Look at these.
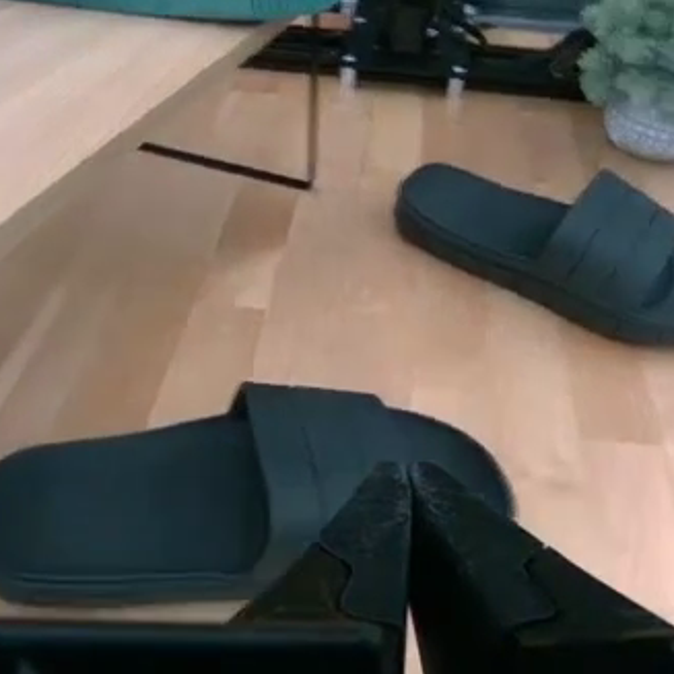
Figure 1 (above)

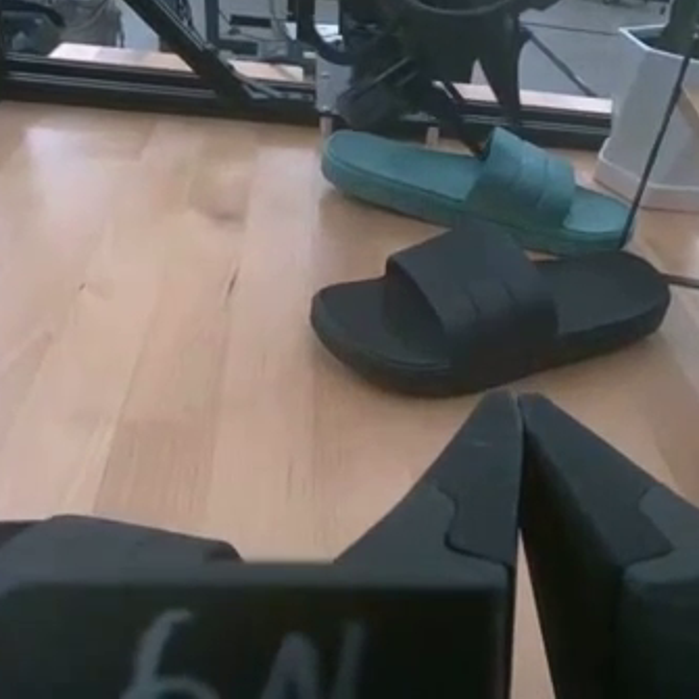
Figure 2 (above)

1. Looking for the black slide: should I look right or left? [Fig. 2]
right
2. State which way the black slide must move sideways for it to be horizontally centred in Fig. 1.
right
